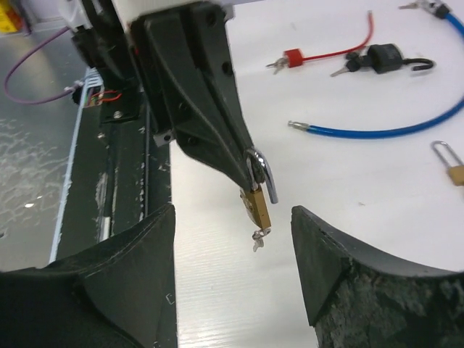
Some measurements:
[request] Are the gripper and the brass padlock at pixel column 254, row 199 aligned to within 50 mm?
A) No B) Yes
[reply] B) Yes
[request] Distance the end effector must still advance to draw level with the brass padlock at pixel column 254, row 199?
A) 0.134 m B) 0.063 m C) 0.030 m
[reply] C) 0.030 m
